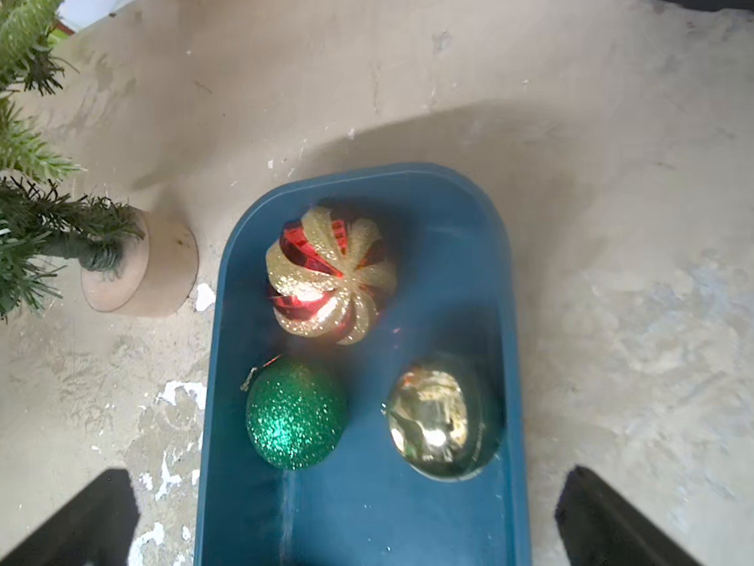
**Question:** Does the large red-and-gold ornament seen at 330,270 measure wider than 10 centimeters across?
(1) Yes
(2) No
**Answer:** 2

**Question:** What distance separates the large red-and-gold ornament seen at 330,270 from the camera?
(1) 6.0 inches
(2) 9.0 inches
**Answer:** 2

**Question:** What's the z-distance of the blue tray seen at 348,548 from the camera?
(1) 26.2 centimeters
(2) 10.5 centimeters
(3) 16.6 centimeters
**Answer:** 1

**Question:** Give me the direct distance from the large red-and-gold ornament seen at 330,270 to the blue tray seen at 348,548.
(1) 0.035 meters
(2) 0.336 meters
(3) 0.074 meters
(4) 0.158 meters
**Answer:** 4

